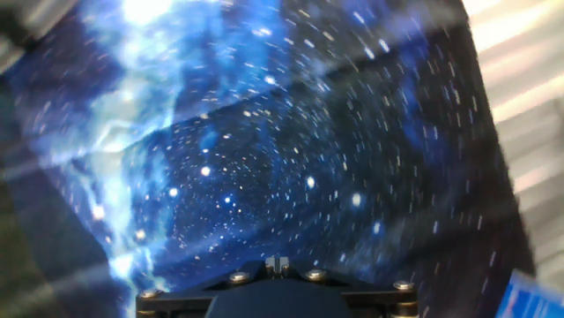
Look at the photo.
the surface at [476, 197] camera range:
456 millimetres.
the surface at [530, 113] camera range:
465 millimetres.
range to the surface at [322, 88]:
433 millimetres.
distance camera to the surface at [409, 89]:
445 millimetres.
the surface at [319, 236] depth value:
434 millimetres.
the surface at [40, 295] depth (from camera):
399 millimetres.
